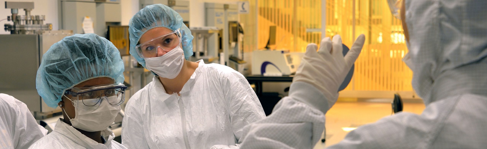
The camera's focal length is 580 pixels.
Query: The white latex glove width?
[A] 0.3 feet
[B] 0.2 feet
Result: A
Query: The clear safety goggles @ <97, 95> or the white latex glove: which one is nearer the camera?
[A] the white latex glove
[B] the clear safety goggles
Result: A
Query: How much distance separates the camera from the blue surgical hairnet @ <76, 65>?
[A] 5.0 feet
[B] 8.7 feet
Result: A
